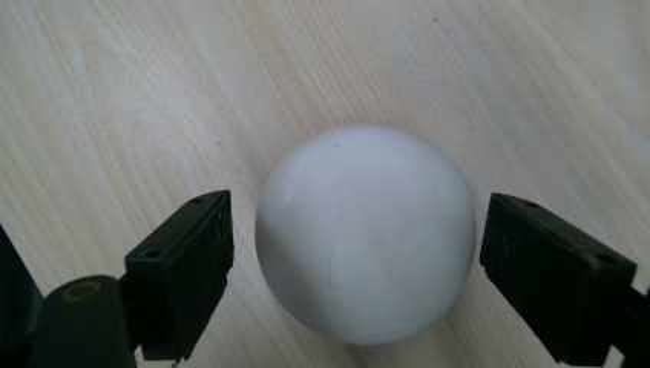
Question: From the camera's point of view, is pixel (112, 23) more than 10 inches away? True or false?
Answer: False.

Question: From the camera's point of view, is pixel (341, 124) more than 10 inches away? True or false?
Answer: False.

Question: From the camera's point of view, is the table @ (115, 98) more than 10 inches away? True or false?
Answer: False.

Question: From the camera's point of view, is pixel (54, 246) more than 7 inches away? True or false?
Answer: False.

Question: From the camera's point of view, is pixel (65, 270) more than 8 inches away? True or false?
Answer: False.

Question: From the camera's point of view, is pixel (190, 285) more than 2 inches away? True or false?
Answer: True.

